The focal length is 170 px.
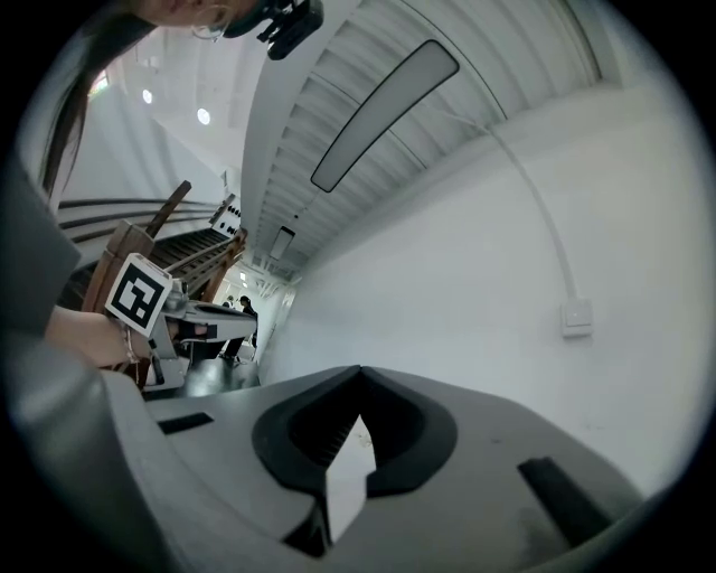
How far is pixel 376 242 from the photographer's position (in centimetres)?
131.8

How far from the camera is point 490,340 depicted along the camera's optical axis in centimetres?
43.3

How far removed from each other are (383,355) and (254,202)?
2167 millimetres

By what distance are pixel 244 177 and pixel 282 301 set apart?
111.84 inches

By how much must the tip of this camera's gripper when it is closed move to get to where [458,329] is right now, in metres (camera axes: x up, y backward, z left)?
(-0.113, -0.431, -0.353)

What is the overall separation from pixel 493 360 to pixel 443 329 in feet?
0.696

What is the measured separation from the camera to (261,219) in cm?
245.4

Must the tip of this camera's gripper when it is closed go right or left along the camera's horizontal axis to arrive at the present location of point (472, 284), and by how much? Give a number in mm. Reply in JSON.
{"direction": "right", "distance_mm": 424}

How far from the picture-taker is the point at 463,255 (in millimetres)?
638

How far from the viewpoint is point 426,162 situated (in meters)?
1.141

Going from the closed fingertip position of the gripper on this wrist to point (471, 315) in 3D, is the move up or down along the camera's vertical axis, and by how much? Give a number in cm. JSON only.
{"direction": "down", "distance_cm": 6.0}

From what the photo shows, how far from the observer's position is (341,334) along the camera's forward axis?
1.139 metres

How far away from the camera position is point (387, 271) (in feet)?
3.375

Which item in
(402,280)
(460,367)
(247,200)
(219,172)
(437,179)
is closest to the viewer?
(460,367)

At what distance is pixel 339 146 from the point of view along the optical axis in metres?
0.873

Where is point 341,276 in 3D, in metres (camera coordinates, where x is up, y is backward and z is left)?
(0.053, -1.557, 0.172)

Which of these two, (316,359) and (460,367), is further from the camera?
(316,359)

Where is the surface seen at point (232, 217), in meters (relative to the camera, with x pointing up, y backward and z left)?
(2.409, -5.148, 4.744)

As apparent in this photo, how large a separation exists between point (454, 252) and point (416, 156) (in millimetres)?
968

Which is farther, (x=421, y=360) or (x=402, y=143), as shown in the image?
(x=402, y=143)

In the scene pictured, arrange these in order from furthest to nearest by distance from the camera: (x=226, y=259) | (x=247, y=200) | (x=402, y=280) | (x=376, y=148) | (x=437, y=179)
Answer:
(x=226, y=259) > (x=247, y=200) > (x=376, y=148) > (x=437, y=179) > (x=402, y=280)

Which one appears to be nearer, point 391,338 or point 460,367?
point 460,367

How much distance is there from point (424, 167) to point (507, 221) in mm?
967

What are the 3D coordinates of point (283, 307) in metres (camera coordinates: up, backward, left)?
(-0.516, -3.347, 1.610)

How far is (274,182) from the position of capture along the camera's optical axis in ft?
5.516

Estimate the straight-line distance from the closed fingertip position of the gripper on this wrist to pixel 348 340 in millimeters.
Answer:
987

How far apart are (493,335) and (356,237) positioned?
1.488 m
